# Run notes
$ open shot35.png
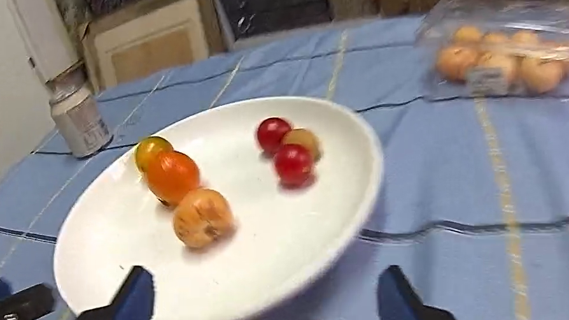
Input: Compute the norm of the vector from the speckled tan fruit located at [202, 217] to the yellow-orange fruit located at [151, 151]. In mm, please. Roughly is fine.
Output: 86 mm.
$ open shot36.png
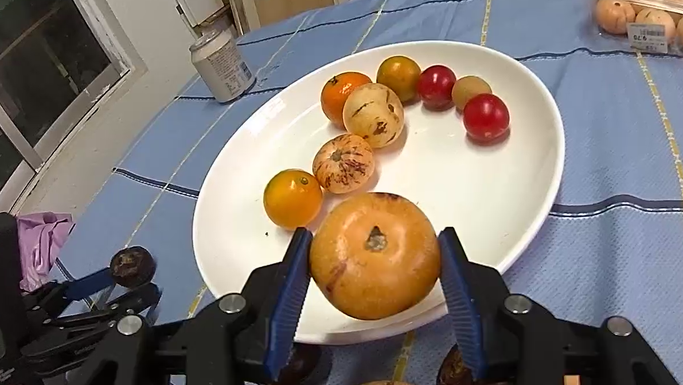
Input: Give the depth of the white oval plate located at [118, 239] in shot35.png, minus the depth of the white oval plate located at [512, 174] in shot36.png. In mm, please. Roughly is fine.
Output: 112 mm.
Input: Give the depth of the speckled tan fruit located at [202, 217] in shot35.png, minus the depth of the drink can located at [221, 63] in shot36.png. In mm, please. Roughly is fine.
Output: -153 mm.
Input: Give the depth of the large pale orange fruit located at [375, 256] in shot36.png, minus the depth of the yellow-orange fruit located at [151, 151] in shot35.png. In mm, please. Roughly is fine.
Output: -211 mm.
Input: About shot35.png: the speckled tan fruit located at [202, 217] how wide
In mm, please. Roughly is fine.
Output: 43 mm.
